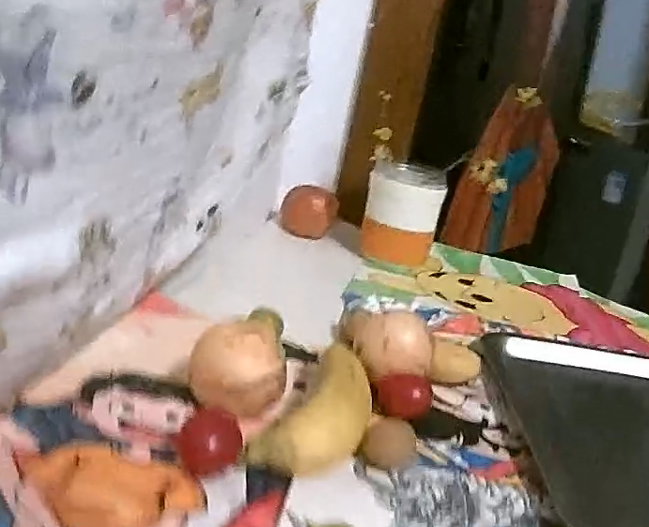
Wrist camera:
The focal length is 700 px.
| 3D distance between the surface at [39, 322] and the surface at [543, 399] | 35.6 centimeters |
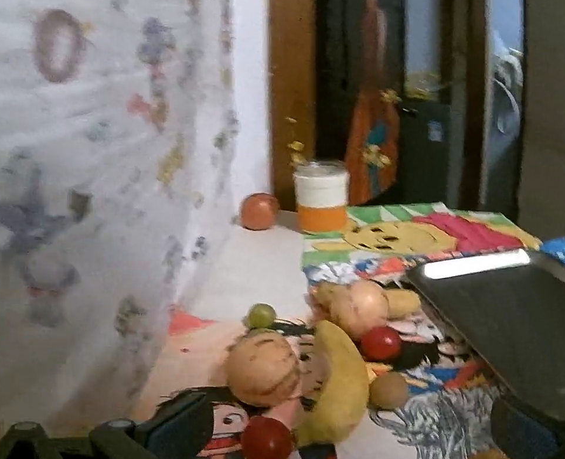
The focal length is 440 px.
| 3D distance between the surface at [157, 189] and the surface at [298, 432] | 19.0 centimeters |
